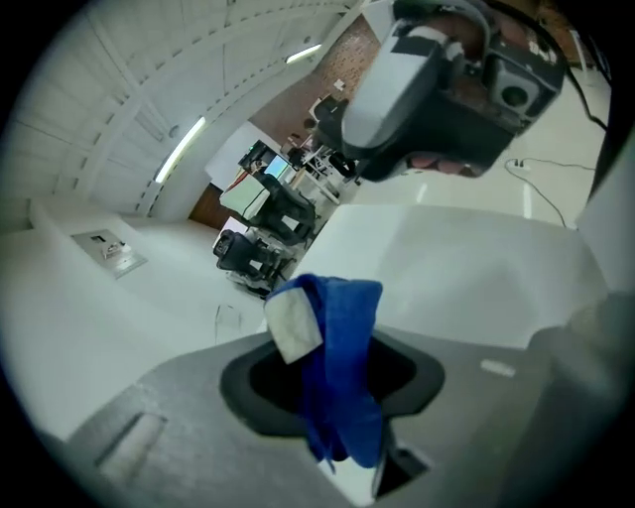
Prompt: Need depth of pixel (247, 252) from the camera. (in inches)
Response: 69.8 in.

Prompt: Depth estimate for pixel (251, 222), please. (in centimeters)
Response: 130.0 cm.

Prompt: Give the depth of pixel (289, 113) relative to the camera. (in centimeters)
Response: 404.0 cm.

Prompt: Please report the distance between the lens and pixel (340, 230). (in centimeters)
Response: 36.3 cm.

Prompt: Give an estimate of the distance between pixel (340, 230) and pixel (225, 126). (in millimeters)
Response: 3823 mm.

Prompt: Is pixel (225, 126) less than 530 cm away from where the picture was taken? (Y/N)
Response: Y.

